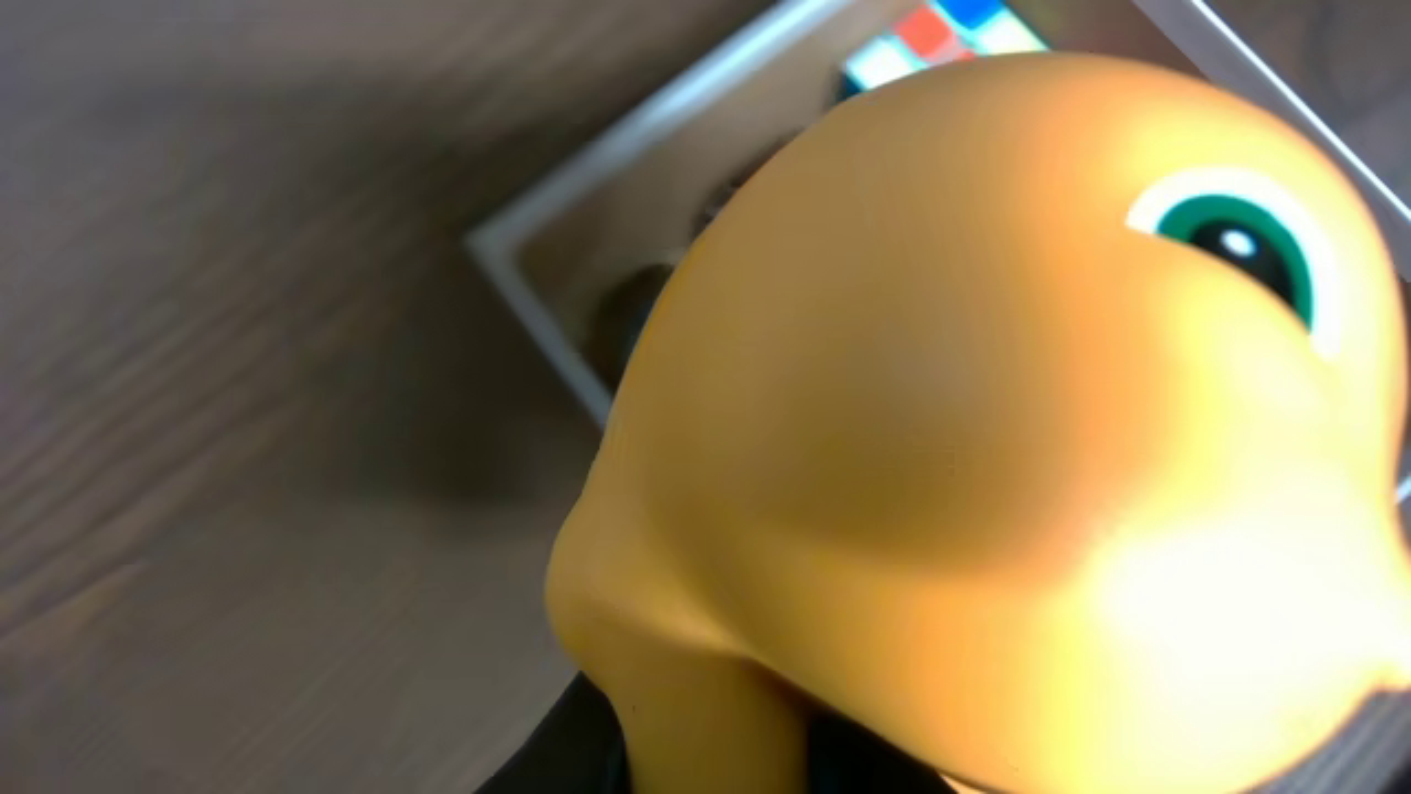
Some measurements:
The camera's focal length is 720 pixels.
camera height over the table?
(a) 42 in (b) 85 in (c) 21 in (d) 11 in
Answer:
d
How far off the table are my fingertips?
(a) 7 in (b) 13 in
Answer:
a
